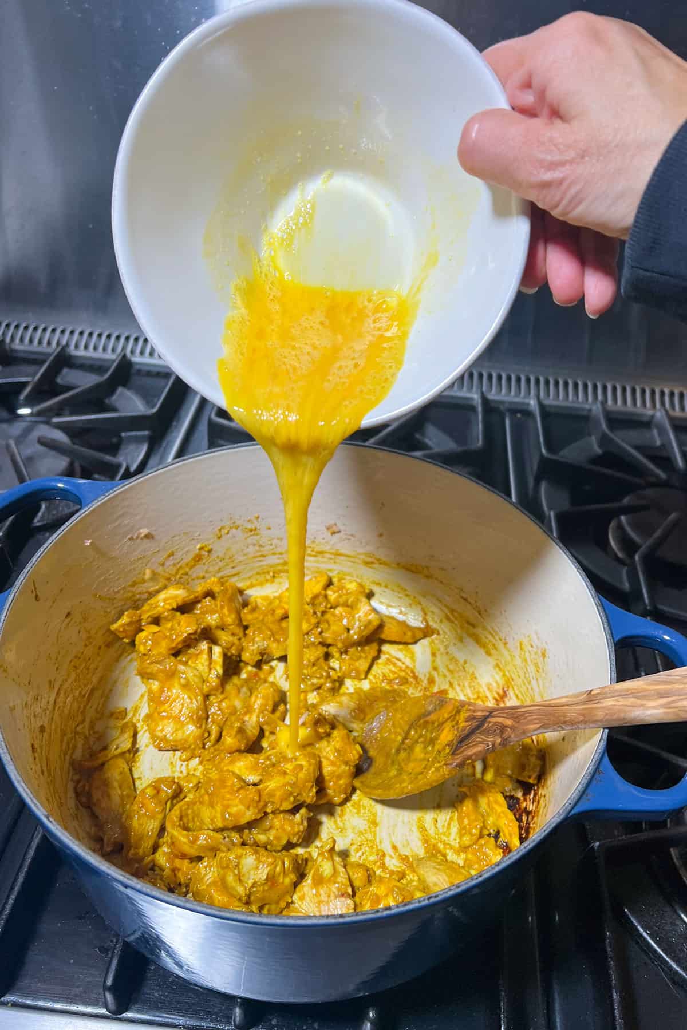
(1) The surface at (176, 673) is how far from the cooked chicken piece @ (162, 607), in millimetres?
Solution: 30 mm.
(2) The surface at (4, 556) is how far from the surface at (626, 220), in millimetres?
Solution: 259 mm.
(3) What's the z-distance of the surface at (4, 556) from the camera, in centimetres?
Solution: 36.9 cm.
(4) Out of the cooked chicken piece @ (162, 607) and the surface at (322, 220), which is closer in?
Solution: The surface at (322, 220).
